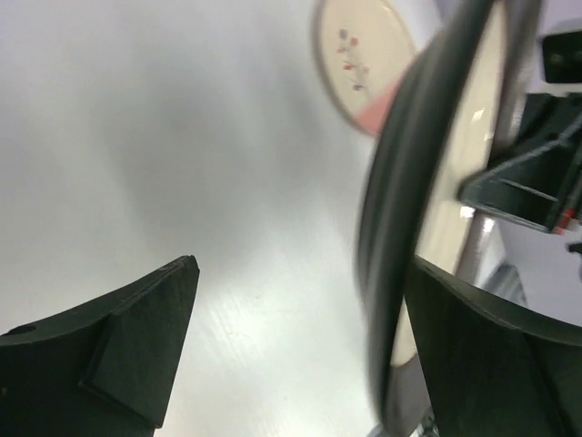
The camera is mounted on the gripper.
From where this photo was taken, how far away is point <320, 396>? Use cm. No need to be exact. Leave out the unit.
39
Find the depth of point <337, 314>. Use cm. No need to be exact. Leave out the unit.
42
What's nearer the camera in this picture, point <404, 294> or point <37, 282>?
point <404, 294>
